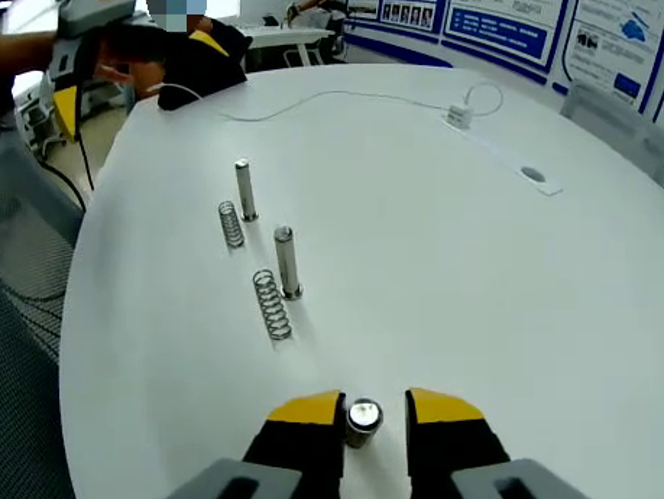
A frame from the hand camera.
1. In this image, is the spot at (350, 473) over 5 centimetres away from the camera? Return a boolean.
true
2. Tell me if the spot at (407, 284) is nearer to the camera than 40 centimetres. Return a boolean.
true
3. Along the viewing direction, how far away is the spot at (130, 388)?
That's 15.8 centimetres.
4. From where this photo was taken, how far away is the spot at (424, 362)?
Its depth is about 17.9 centimetres.
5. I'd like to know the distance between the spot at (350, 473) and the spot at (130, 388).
About 15.0 centimetres, straight-line.
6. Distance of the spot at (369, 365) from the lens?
It's roughly 18.0 centimetres from the lens.
